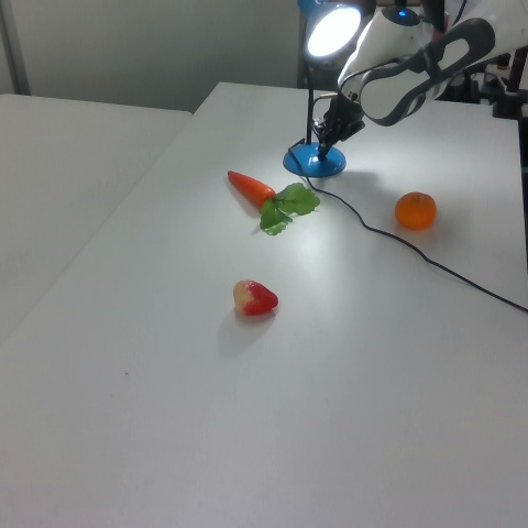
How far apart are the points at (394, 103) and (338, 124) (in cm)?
24.7
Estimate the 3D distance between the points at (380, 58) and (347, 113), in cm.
14.4
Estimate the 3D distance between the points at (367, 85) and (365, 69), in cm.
10.4
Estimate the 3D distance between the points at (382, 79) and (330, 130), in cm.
26.7
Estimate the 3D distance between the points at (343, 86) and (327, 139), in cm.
15.0
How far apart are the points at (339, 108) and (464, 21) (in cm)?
34.1
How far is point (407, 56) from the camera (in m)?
1.168
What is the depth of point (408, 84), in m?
1.084
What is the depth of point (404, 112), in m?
1.120
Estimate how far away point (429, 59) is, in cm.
104.6
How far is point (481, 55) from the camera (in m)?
1.002
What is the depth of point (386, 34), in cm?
115.5
